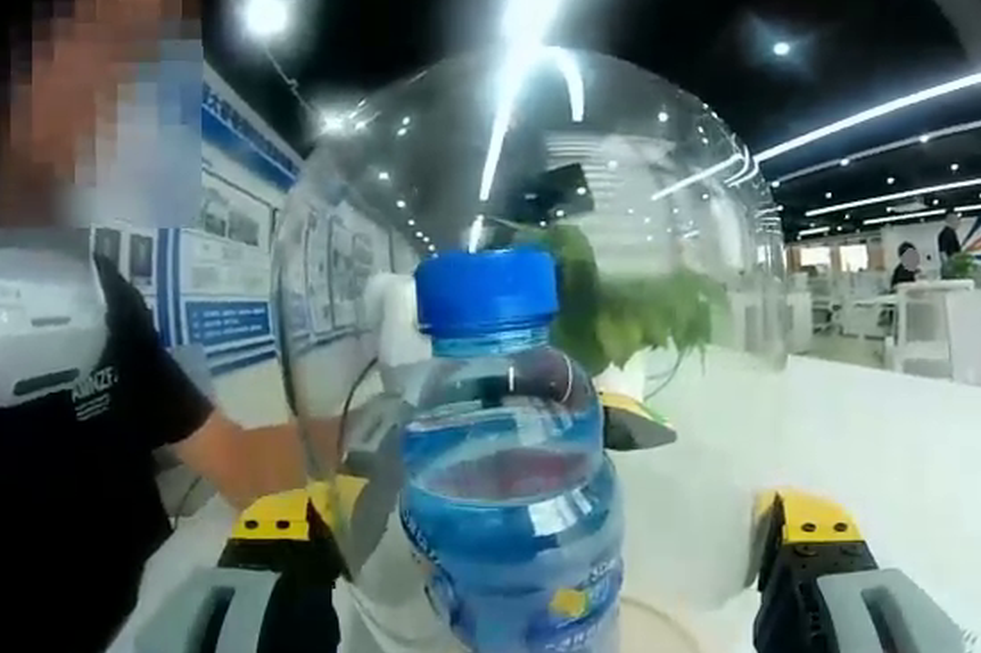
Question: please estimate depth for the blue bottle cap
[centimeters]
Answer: 9.1

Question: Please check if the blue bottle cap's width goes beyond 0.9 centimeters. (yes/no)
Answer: Yes

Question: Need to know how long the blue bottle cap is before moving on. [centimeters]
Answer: 3.6

